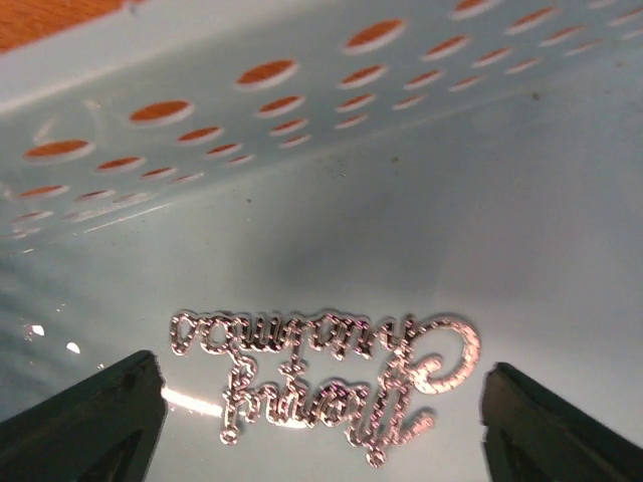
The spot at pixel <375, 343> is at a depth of 0.128 m.
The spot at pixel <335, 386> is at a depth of 0.129 m.
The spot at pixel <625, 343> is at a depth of 0.128 m.
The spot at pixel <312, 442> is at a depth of 0.132 m.
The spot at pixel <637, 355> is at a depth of 0.128 m.
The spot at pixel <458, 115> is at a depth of 0.117 m.
